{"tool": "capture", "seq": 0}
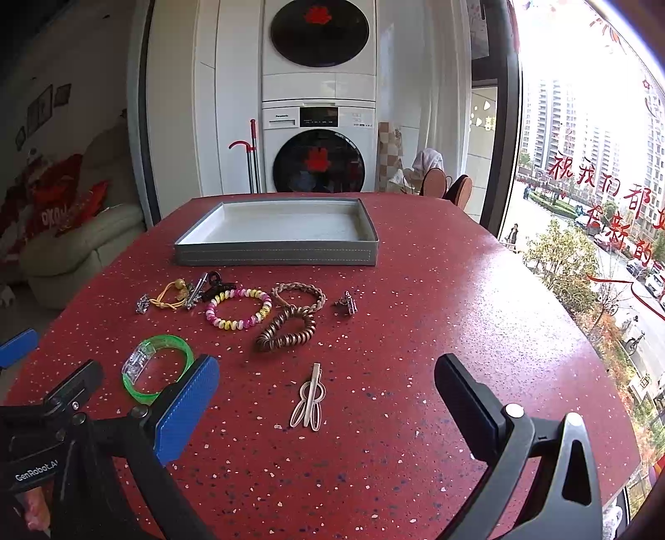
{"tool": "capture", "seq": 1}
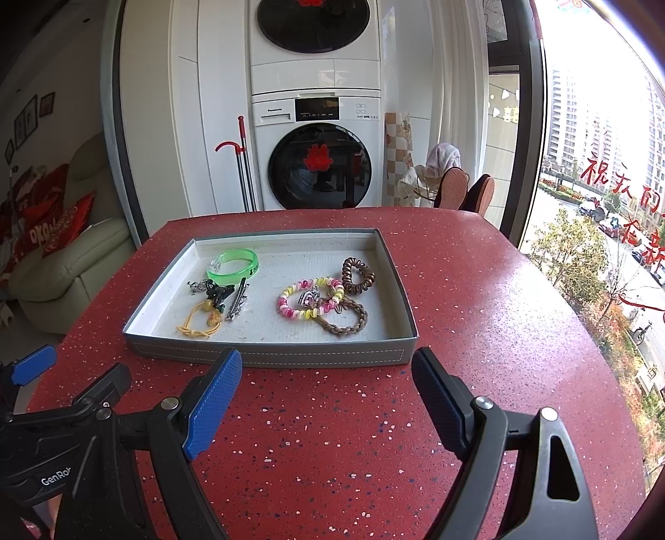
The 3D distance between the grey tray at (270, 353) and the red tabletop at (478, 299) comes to 26 cm.
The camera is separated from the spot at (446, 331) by 25 cm.
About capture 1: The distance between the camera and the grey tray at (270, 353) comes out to 20 cm.
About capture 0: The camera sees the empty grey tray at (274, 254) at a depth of 33 cm.
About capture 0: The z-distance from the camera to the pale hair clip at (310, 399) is 18 cm.
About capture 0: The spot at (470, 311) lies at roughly 26 cm from the camera.
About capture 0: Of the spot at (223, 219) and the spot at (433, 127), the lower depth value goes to the spot at (223, 219).
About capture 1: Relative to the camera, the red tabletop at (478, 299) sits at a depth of 28 cm.
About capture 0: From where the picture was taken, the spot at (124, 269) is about 35 cm away.
